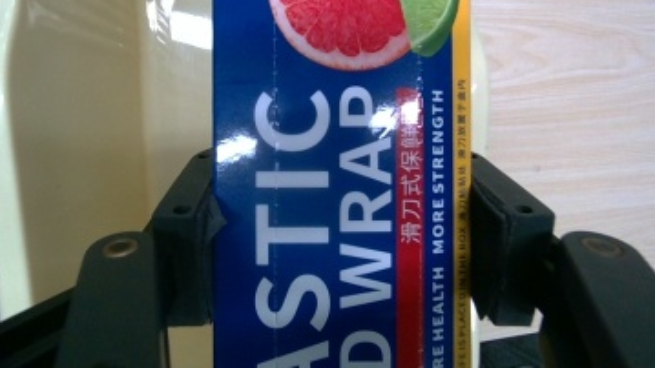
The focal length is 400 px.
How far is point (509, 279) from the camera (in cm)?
7.3
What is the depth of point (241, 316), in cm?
8.0
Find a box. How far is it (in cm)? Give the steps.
Position in the image: (343, 24)
Edges: (216, 149), (469, 149)
Apparent size = 469 - 216 = 253 px
True size ≈ 5.2 cm
Distance = focal length * true size / apparent size = 400 * 5.2 / 253 = 8.2 cm
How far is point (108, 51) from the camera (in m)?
0.207
